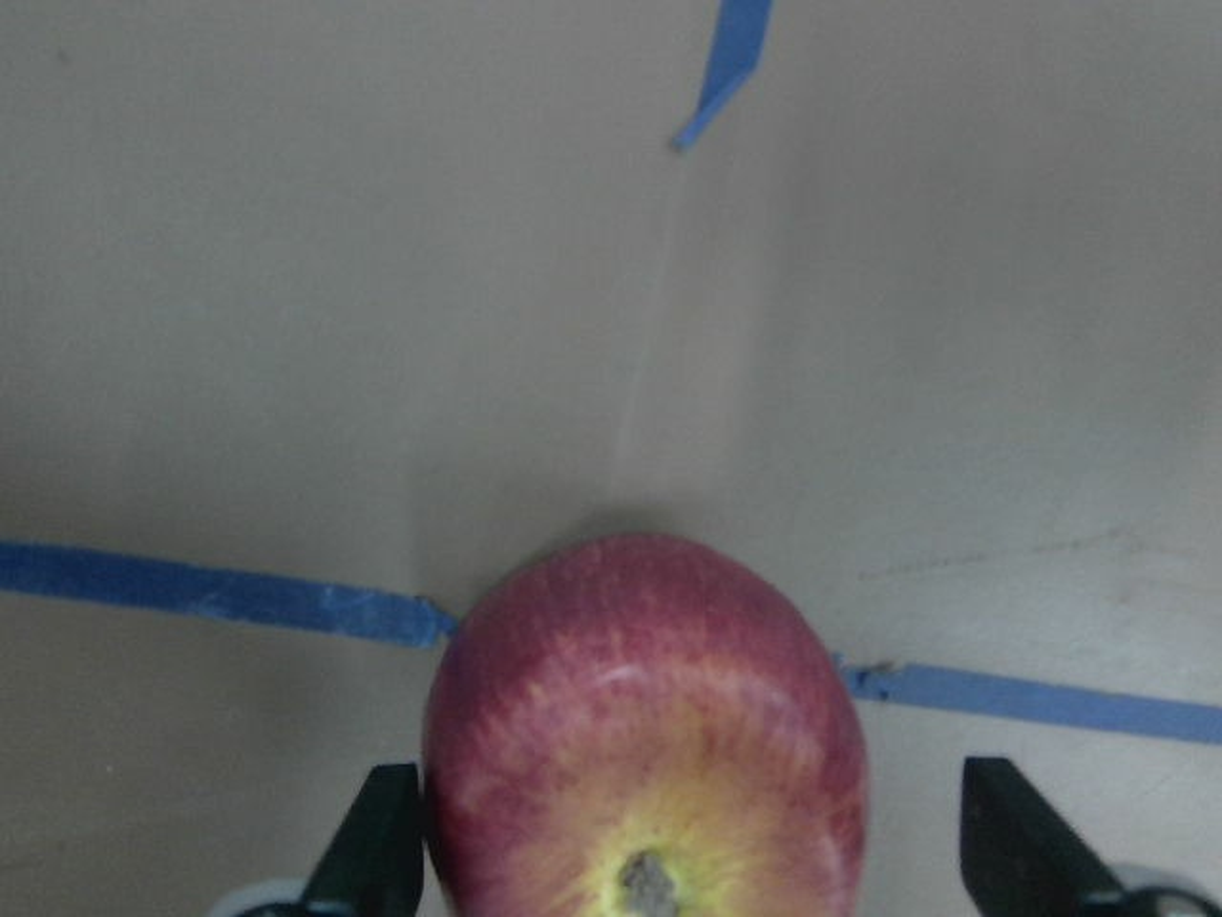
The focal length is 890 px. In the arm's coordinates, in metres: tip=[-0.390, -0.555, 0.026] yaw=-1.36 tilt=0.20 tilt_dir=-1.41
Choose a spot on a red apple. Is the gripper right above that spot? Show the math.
Red apple: pixel (646, 749)
Spot straight below the gripper: (684, 779)
Offset right in the picture ≈ -0.014 m
Offset up in the picture ≈ 0.021 m
Picture right, in the arm's axes = (cos(yaw), sin(yaw)) = (cos(-1.36), sin(-1.36)) = (0.209, -0.978)
Picture up, in the arm's axes = (-sin(yaw), cos(yaw)) = (0.978, 0.209)
Move = offset right × picture right + offset up × picture up = -0.014 × (0.209, -0.978) + 0.021 × (0.978, 0.209) = (0.018, 0.018) m
New position = tip + move = (-0.390, -0.555) + (0.018, 0.018) = (-0.372, -0.537) m
Length of the move = √(0.018² + 0.018²) = 0.025 m
Lined up (within 0.02 m)? 0.025 ≥ 0.02, so no
